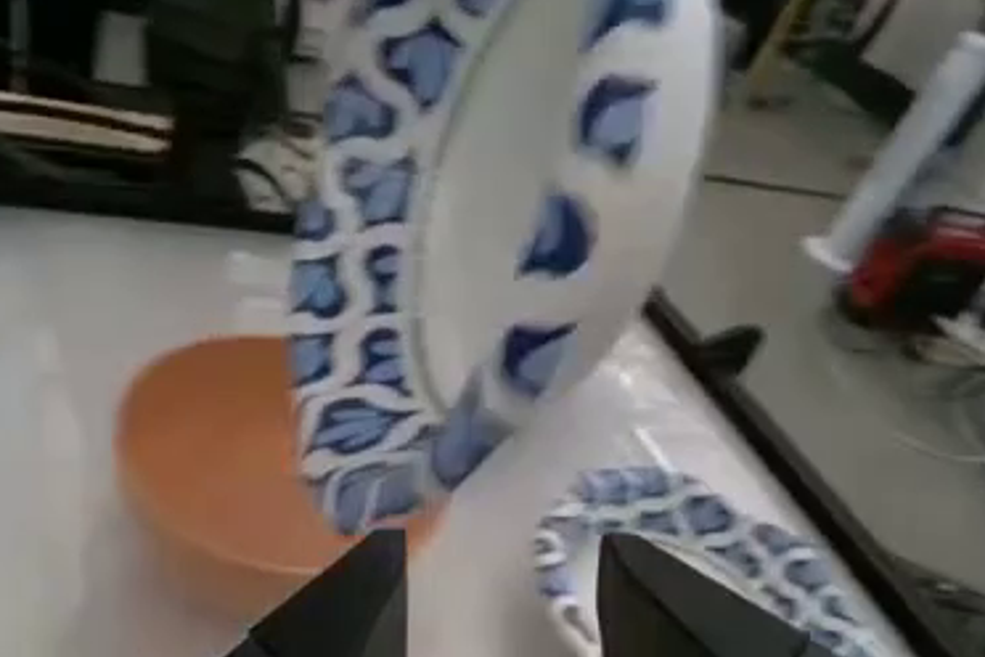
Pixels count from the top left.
**Question:** How far up or down in the gripper frame must the TCP shift to be aligned with the held bowl near (485, 234)? No need to be exact. Don't use digits.
**Answer:** Up: two centimetres

